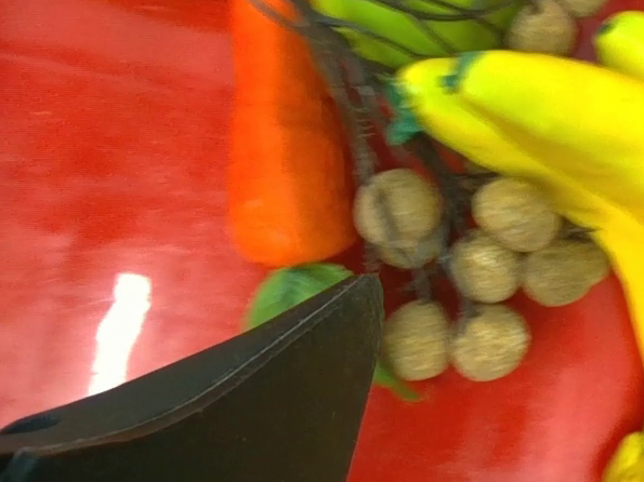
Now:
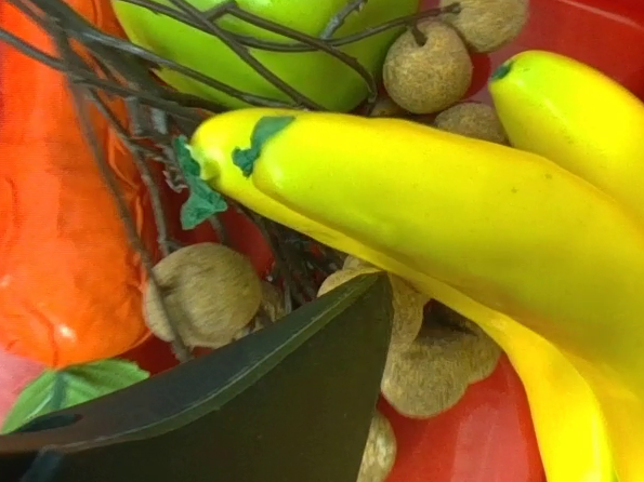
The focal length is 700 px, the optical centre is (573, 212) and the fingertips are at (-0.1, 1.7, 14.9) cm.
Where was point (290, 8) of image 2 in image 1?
out of view
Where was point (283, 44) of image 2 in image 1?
[445, 15]
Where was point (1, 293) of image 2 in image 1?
[243, 214]
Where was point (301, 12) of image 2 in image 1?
out of view
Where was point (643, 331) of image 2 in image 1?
out of view
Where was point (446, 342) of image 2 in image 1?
[572, 246]
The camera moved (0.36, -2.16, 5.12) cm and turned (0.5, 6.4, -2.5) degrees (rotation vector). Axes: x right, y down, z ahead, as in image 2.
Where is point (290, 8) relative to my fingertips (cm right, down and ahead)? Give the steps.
Same point in image 1: out of view, so can't triangulate
Depth by eye ≈ 14.9 cm
Right of the camera = (x - centre x) × depth / focal length = (290 - 573) × 14.9 / 700 = -6.0 cm
Down from the camera = (y - centre y) × depth / focal length = (8 - 212) × 14.9 / 700 = -4.3 cm
Offset = (right, down, depth) - fingertips = (-6.0, -4.3, 14.9) - (-0.1, 1.7, 14.9) = (-5.9, -6.0, 0.0) cm
Between the fingers? no
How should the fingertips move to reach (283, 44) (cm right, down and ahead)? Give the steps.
Same point in image 1: (445, 15)
Lens distortion: small
With the camera's turn undone = (445, 15) rotated by (-0.5, -6.4, 2.5) degrees = (372, 9)
Shift in x = 372 - 283 = 89 px
Pixels from centre = 372 - 573 = -201 px
Depth = (focal length × move right - pixels from centre × move ahead) / shift = (700 × 0.36 - (-201) × 5.12) / 89 = (252 - (-1029.12)) / 89 = 1281.12 / 89 = 14.4 cm
Right of the camera = (x - centre x) × depth / focal length = (283 - 573) × 14.4 / 700 = -6.0 cm
Down from the camera = (y - centre y) × depth / focal length = (44 - 212) × 14.4 / 700 = -3.5 cm
Offset = (right, down, depth) - fingertips = (-6.0, -3.5, 14.4) - (-0.1, 1.7, 14.9) = (-5.9, -5.2, -0.5) cm
Between the fingers? no
